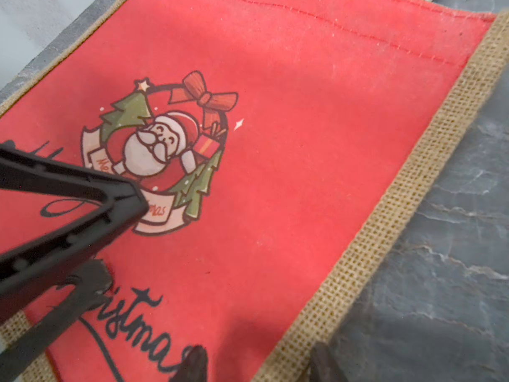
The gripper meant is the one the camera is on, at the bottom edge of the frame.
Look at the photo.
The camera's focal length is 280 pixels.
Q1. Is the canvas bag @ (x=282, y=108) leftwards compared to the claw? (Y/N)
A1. N

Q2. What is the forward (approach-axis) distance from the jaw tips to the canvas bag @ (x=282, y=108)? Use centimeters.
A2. around 9 centimeters

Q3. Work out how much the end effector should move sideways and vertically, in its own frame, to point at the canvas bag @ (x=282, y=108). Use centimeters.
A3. right by 1 centimeter, up by 6 centimeters

